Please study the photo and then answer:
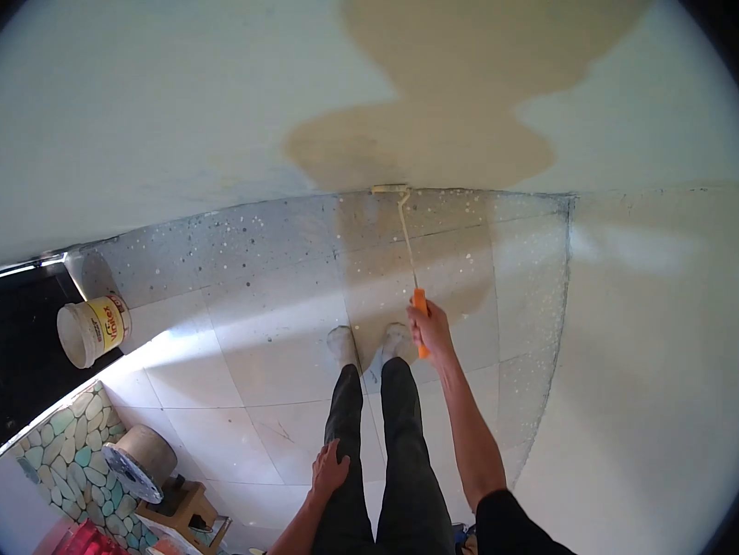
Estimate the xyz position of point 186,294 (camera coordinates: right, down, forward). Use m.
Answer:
(-0.814, 0.068, 1.075)

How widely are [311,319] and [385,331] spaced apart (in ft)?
0.965

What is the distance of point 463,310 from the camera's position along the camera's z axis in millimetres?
1094

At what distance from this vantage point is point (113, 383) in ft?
3.707

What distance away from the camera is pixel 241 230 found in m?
1.026

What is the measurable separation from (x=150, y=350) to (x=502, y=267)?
173.8 cm

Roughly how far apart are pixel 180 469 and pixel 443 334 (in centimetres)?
192.5

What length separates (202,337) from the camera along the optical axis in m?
1.104

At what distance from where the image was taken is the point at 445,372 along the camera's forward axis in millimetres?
470

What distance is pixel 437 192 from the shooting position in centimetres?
100.6

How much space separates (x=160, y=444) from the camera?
1.107 metres

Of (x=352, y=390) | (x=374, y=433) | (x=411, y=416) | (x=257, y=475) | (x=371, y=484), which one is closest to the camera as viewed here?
(x=371, y=484)

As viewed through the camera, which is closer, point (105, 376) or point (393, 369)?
point (393, 369)

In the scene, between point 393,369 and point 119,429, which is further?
point 119,429

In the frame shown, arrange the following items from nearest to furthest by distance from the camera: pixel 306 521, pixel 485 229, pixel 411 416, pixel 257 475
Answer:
pixel 306 521, pixel 411 416, pixel 485 229, pixel 257 475

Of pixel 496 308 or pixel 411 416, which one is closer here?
pixel 411 416

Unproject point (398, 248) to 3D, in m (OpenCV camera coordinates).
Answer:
(0.107, -0.107, 1.034)

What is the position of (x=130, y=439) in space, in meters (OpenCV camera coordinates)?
(-1.402, 0.946, 1.013)

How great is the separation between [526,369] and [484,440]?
0.976m

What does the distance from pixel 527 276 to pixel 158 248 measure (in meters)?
1.659

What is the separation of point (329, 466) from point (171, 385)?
3.749 feet

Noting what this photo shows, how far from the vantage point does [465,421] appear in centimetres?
41.8

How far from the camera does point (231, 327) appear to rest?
42.98 inches
